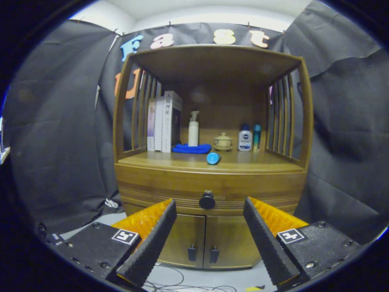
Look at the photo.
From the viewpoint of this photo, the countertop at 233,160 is 0.445 m away.
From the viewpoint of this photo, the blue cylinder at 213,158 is 0.405 m away.
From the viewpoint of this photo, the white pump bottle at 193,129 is 0.664 m away.
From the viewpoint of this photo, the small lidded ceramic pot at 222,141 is 0.612 m away.
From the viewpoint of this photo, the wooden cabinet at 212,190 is 0.340 m away.
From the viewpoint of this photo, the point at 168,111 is 0.551 m away.
